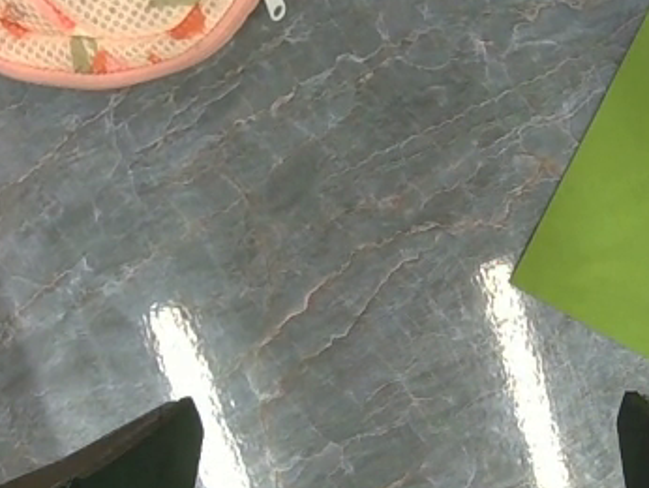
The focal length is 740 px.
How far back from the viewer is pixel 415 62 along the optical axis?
1.127 feet

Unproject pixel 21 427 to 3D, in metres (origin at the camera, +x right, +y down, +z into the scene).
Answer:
(-0.132, 0.081, 0.333)

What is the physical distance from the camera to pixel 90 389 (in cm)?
33.5

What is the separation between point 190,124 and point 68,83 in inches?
1.97

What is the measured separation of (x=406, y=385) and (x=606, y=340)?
0.10 m

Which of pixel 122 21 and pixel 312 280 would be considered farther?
pixel 312 280

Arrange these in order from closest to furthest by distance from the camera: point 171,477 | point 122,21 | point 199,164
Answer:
point 171,477 → point 122,21 → point 199,164

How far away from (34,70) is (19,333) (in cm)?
11.0

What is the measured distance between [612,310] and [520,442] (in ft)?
0.26

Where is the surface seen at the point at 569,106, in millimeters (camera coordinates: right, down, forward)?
(117, -66, 348)

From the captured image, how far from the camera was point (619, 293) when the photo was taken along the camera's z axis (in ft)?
1.15

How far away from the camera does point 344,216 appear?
341 millimetres

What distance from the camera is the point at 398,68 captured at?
13.52 inches

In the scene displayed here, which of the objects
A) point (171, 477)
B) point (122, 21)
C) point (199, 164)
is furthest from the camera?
point (199, 164)

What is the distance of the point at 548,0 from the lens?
348 millimetres

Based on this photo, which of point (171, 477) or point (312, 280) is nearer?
point (171, 477)

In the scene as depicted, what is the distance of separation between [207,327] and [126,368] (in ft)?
0.13

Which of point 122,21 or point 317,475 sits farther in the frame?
point 317,475

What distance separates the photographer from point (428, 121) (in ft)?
1.13

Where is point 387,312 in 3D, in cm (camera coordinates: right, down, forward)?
(3.0, 3.2, 34.3)

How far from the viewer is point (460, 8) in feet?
1.13

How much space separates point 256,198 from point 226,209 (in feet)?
0.05

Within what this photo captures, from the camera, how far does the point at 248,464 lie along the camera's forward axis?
339mm
